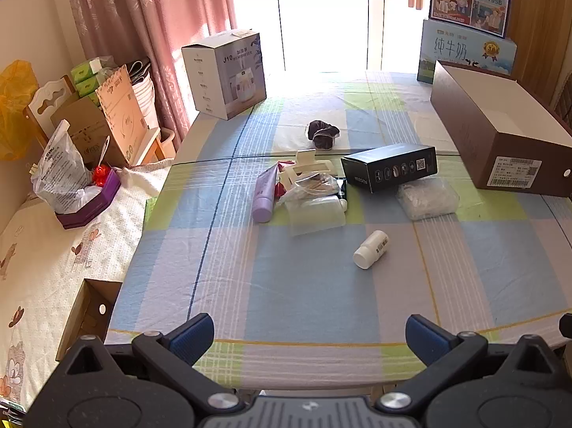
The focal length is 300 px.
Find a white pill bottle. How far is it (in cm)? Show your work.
Pixel: (370, 249)
Edge pixels: (357, 265), (386, 234)
Apparent size = √((386 − 357)² + (265 − 234)²) = 42 px
True size ≈ 5.2 cm
Distance from the camera = focal length × true size / apparent size = 300 × 5.2 / 42 = 37.1 cm
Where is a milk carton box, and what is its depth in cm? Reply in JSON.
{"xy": [465, 50], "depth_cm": 57.8}
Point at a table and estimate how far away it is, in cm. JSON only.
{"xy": [316, 294], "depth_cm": 33.1}
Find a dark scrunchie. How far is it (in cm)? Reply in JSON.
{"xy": [323, 132], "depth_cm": 47.9}
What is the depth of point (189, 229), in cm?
40.4
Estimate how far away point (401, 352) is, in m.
0.280
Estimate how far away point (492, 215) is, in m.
0.396
